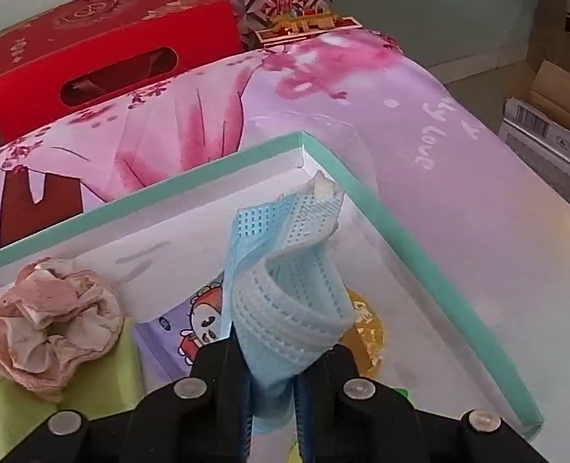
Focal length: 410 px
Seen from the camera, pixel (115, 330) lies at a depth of 20 cm.
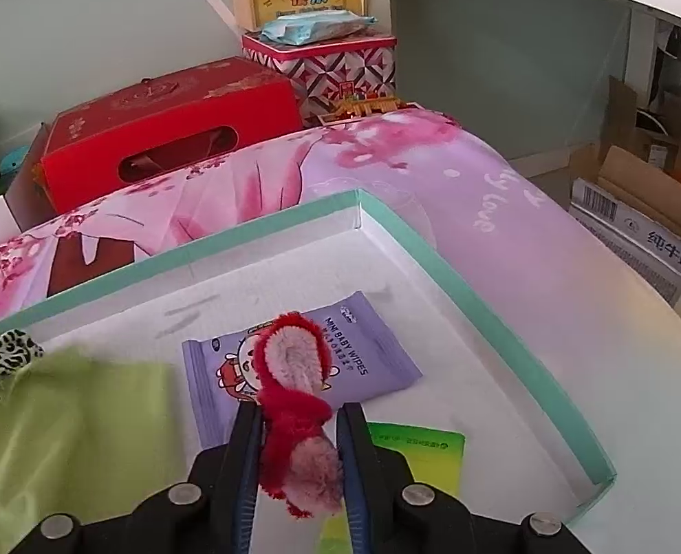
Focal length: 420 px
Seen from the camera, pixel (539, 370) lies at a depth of 17 cm.
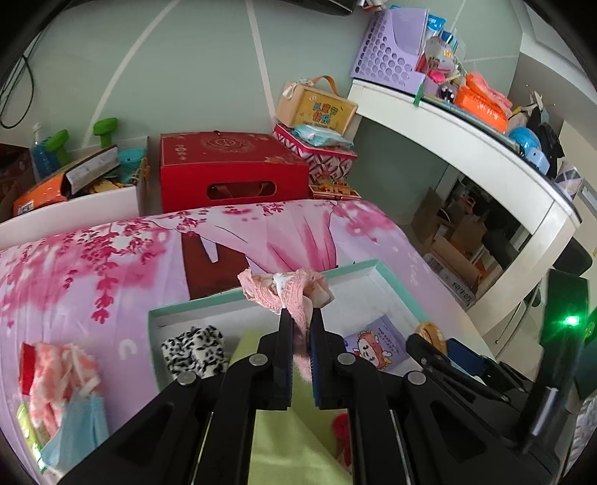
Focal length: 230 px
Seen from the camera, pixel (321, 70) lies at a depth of 54 cm.
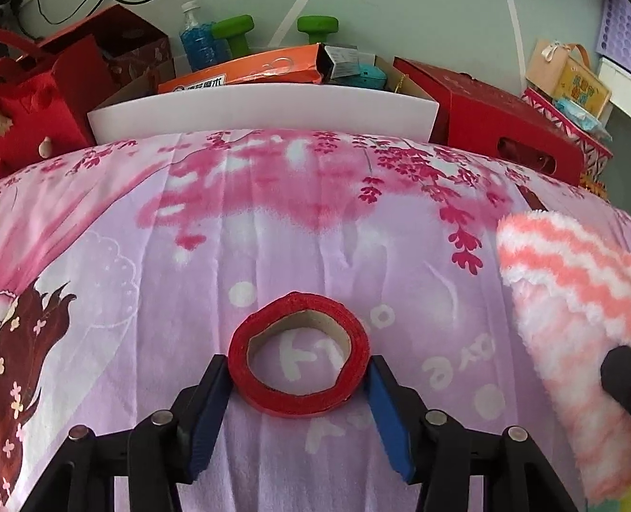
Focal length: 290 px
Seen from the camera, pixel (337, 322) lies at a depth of 12 cm.
